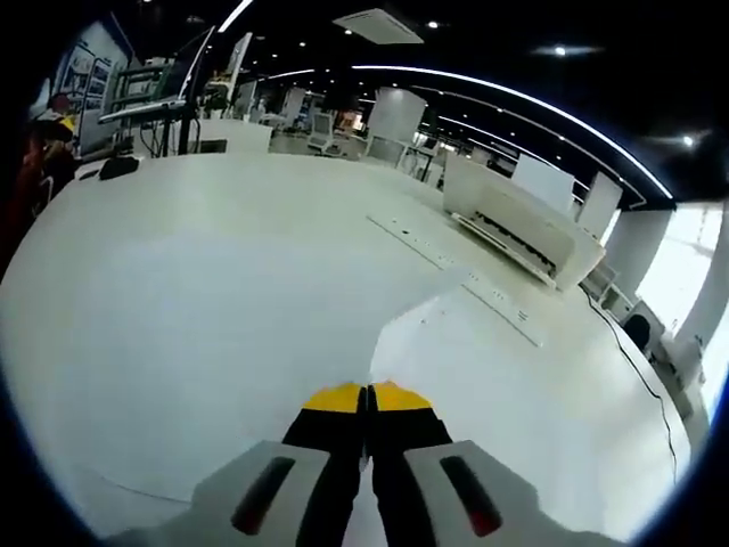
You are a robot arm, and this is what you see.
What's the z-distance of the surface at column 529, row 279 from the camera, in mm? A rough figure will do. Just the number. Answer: 394
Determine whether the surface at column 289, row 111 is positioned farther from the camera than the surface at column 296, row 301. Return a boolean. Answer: True
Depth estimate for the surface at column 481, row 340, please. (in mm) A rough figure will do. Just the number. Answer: 195
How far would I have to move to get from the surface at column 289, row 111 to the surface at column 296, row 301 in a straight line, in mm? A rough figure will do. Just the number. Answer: 5863
